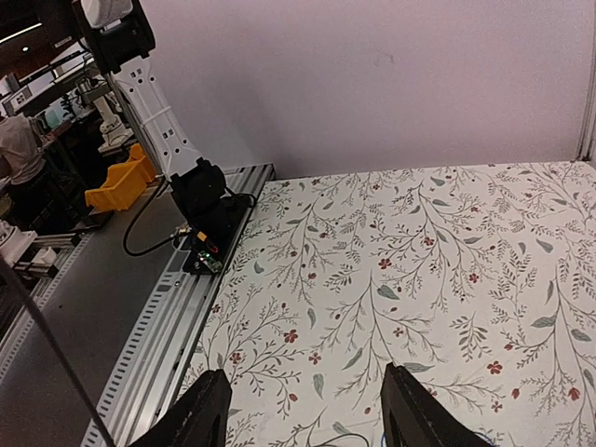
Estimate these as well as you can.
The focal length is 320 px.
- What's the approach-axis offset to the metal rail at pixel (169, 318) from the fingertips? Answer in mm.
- 281 mm
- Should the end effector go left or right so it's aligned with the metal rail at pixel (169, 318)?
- left
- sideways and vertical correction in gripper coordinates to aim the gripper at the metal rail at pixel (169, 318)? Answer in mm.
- left by 201 mm / down by 238 mm
